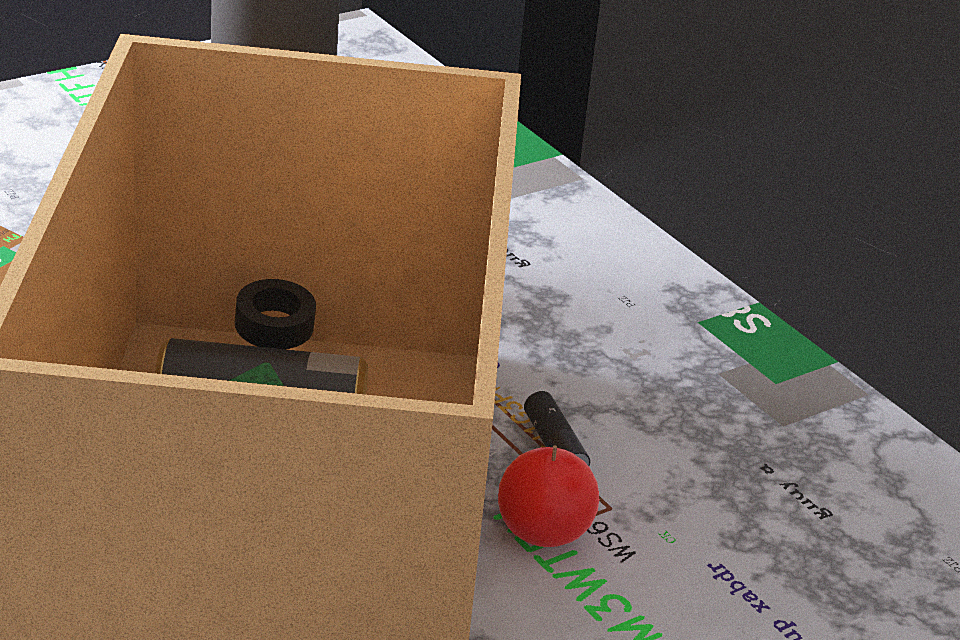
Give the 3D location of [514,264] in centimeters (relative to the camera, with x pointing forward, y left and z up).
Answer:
(152.0, -2.6, 4.2)

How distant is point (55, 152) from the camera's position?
1.603 m

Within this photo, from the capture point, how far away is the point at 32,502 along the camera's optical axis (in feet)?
3.350

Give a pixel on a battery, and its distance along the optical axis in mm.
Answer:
(553, 424), 1318 mm

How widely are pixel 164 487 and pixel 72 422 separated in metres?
0.058

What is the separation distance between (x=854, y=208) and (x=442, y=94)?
1.795 m

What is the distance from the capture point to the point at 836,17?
3570 mm

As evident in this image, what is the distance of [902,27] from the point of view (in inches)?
140.07

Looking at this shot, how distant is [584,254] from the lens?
1.540 m

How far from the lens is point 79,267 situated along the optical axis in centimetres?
118.9

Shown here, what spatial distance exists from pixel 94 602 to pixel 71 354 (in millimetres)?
190

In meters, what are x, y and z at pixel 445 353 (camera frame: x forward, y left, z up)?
(1.405, 0.024, -0.023)

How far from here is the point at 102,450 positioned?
100.0 cm

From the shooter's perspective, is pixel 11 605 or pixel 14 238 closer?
pixel 11 605

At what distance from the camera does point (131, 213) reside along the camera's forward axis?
134.4 cm

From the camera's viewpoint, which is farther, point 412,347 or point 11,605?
point 412,347

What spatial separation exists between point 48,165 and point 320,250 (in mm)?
329

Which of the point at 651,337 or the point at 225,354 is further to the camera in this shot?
the point at 651,337
